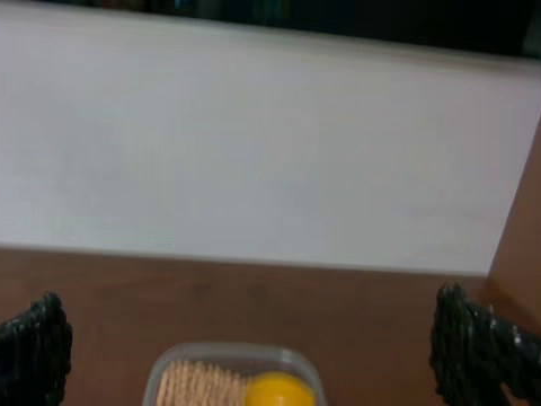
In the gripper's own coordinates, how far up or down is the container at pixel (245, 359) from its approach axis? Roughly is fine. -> down by 23 centimeters
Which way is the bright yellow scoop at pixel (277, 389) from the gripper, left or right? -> right
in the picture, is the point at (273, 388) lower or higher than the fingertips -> lower
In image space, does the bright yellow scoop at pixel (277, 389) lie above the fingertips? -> nope
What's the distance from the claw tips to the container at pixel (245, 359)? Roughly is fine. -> 31 centimeters
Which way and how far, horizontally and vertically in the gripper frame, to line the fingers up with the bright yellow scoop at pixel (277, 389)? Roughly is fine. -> right by 3 centimeters, down by 23 centimeters
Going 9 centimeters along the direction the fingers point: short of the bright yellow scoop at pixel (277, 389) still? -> yep
